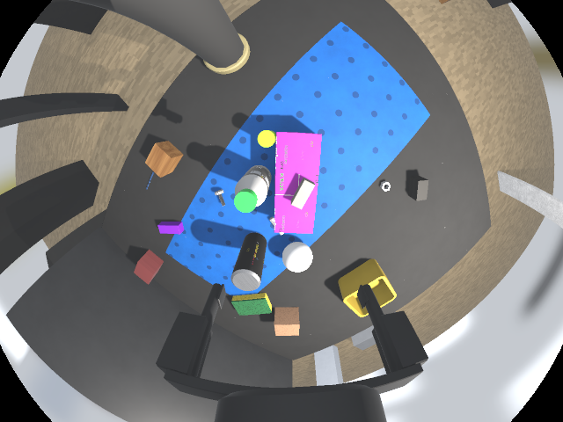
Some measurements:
[INFO] the cylinder at x=266, y=138 along-axis distance ahead of gripper: 203 mm.
[INFO] the bottle along-axis distance ahead of gripper: 157 mm.
[INFO] the ball along-axis distance ahead of gripper: 220 mm.
[INFO] the can at x=250, y=263 along-axis distance ahead of gripper: 170 mm.
[INFO] the box at x=289, y=176 along-axis distance ahead of gripper: 210 mm.
